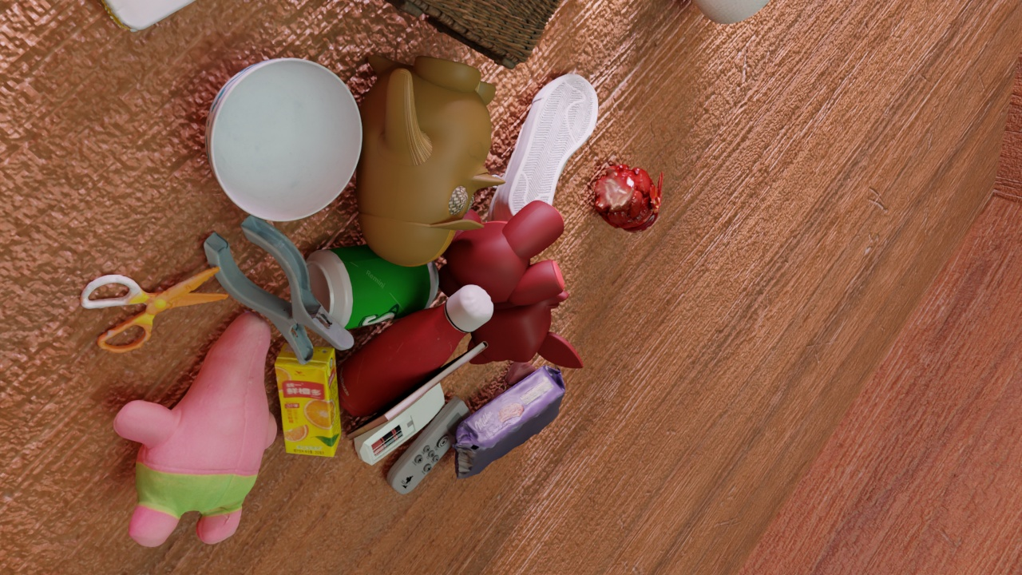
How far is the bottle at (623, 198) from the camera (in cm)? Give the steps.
Edges: (594, 196), (662, 196)
Physical span ≈ 10.1 cm
Span in pixels = 662 - 594 = 68 px
Focal length ≈ 730 px
Distance from the camera = focal length * physical span / span in pixels = 730 * 10.1 / 68 = 108.4 cm
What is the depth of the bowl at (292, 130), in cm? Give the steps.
Edges: (283, 58), (283, 222)
Physical span ≈ 14.9 cm
Span in pixels = 222 - 58 = 164 px
Distance from the camera = focal length * physical span / span in pixels = 730 * 14.9 / 164 = 66.3 cm
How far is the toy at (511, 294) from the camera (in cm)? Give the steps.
Edges: (528, 203), (527, 361)
Physical span ≈ 18.1 cm
Span in pixels = sqrt((528 - 527)^2 + (361 - 203)^2) = 158 px
Distance from the camera = focal length * physical span / span in pixels = 730 * 18.1 / 158 = 83.6 cm
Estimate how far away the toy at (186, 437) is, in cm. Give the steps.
Edges: (229, 324), (229, 537)
Physical span ≈ 21.4 cm
Span in pixels = 537 - 324 = 213 px
Distance from the camera = focal length * physical span / span in pixels = 730 * 21.4 / 213 = 73.3 cm
